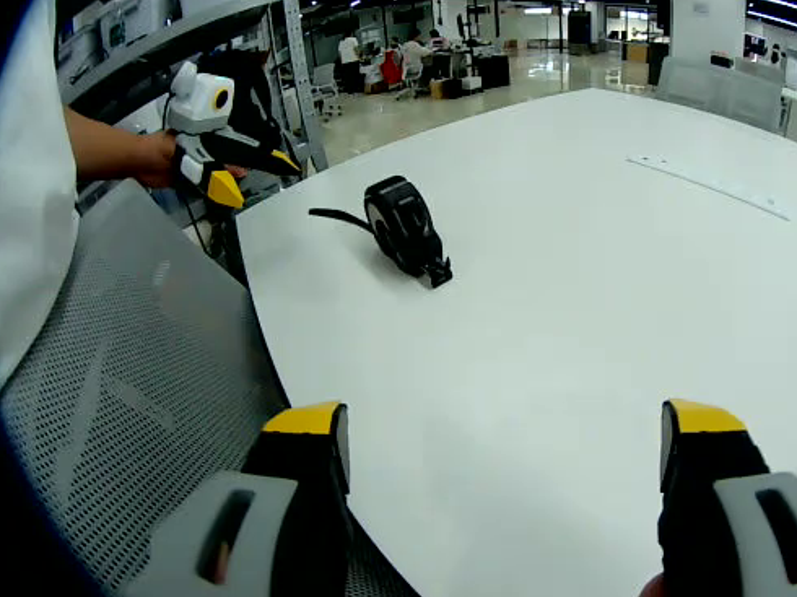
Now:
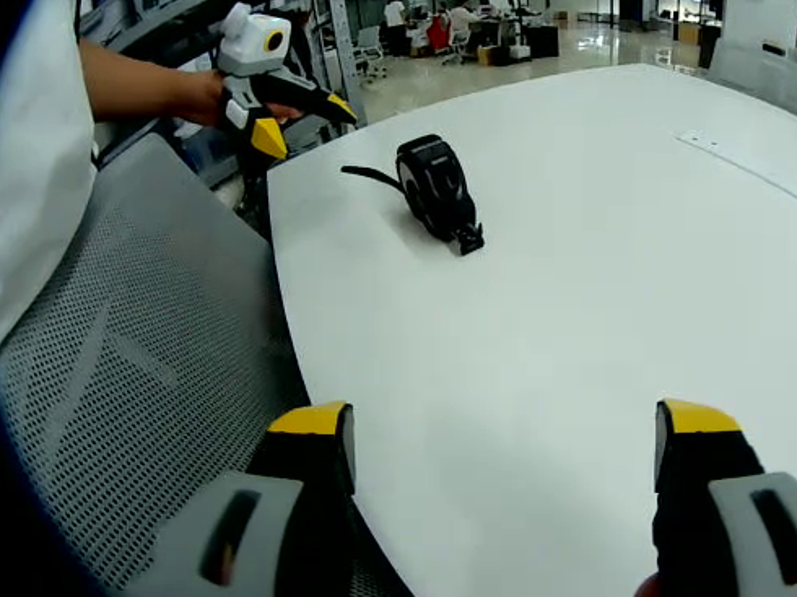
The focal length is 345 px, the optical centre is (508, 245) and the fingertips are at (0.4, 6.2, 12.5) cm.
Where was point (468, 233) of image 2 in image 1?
[437, 267]
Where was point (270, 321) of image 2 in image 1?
[256, 364]
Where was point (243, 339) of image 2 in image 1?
[231, 382]
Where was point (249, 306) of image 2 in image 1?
[235, 351]
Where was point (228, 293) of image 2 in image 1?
[213, 339]
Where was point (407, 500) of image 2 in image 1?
[406, 517]
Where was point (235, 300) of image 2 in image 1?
[220, 345]
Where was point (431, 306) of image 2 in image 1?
[409, 337]
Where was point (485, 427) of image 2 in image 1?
[471, 443]
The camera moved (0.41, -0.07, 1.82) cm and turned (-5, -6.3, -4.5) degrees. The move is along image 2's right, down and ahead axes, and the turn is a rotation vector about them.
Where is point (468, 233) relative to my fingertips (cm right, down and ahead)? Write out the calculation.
In image 1: (437, 267)
Lens distortion: small
Without the rotation = (437, 267) rotated by (5, 6.3, 4.5) degrees = (476, 233)
Shift in x = 476 - 468 = 8 px, too small to triangulate
Depth by eye ≈ 30.5 cm
Right of the camera = (x - centre x) * depth / focal length = (468 - 508) * 30.5 / 345 = -3.5 cm
Down from the camera = (y - centre y) * depth / focal length = (233 - 245) * 30.5 / 345 = -1.1 cm
From the fingertips = (right, down, depth) - fingertips = (-3.5, -1.1, 30.5) - (0.4, 6.2, 12.5) = (-3.9, -7.3, 18.0) cm
Between the fingers? no
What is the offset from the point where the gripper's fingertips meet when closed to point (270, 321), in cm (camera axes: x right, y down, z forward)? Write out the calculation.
In image 1: (256, 364)
Lens distortion: too large to triangulate
Depth by eye ≈ 26.3 cm
Right of the camera ≈ -22.4 cm
Down from the camera ≈ 7.2 cm
From the fingertips = (right, down, depth) - fingertips = (-22.4, 7.2, 26.3) - (0.4, 6.2, 12.5) = (-22.8, 1.0, 13.8) cm
Between the fingers? no
